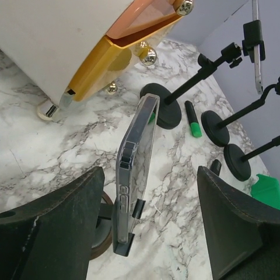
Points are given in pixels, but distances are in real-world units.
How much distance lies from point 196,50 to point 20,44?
74.6cm

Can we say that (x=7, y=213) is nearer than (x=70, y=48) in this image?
Yes

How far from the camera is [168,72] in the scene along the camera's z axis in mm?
619

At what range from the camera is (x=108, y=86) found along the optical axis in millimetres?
337

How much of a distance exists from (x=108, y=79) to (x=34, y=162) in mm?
135

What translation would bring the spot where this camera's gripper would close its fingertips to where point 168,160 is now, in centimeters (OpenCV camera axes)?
(5.0, 1.9, 29.9)

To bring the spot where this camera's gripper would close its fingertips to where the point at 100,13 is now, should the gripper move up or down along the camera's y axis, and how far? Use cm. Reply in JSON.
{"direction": "up", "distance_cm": 11.7}

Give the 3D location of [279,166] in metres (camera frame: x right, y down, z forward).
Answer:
(0.499, 0.095, 0.771)

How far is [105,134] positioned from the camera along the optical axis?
1.230 ft

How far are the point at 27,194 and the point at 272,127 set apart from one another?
2.566 ft

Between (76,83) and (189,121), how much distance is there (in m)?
0.382

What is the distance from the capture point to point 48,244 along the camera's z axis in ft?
0.256

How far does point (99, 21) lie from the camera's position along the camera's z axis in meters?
0.179

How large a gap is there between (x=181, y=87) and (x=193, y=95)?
0.203 metres

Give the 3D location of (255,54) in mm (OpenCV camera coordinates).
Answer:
(173, -129, 327)

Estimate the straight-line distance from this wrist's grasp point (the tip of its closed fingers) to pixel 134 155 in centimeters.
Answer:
1.8

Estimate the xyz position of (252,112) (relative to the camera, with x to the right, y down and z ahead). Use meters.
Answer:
(0.409, -0.099, 0.799)

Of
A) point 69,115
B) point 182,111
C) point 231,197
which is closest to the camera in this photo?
point 231,197

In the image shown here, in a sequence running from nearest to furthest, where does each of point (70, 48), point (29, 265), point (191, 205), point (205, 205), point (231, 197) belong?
point (29, 265), point (231, 197), point (205, 205), point (70, 48), point (191, 205)

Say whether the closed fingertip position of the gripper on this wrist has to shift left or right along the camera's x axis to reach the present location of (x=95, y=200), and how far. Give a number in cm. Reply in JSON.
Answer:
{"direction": "left", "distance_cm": 3.2}

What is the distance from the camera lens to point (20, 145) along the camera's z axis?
0.931 feet

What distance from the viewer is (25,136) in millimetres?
293

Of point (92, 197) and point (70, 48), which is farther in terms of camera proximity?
point (70, 48)

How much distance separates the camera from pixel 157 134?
0.462m

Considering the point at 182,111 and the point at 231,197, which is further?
the point at 182,111

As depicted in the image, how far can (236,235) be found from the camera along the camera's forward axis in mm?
71

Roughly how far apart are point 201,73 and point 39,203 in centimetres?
39.5
